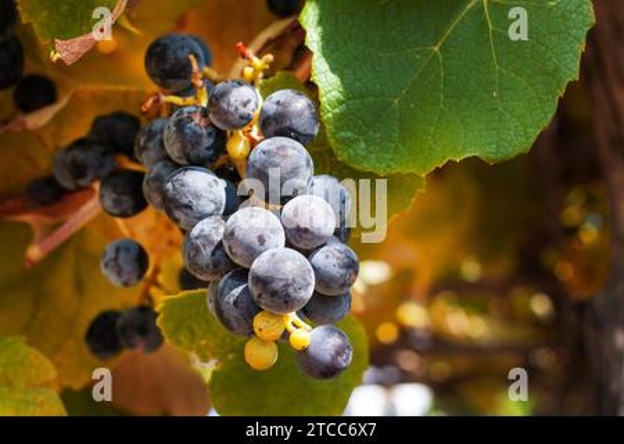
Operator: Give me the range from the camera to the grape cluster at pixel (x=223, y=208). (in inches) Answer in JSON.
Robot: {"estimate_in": 12.8}
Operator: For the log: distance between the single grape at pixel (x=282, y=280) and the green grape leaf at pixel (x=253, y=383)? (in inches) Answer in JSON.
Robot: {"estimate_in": 3.9}
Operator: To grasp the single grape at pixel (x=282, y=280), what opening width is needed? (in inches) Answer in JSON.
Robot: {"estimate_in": 0.5}
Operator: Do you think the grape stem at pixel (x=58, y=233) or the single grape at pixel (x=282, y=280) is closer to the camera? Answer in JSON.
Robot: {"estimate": "single grape"}
